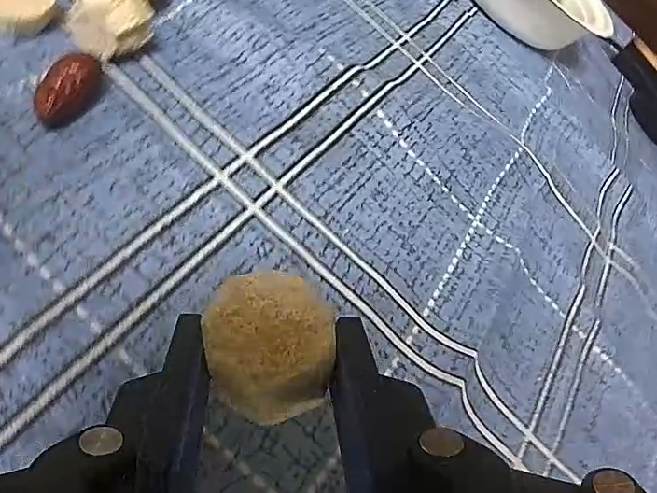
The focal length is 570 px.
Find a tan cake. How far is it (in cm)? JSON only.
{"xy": [270, 356], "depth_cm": 10.1}
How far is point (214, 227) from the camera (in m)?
0.19
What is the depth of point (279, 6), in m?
0.27
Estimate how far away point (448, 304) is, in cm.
21.2
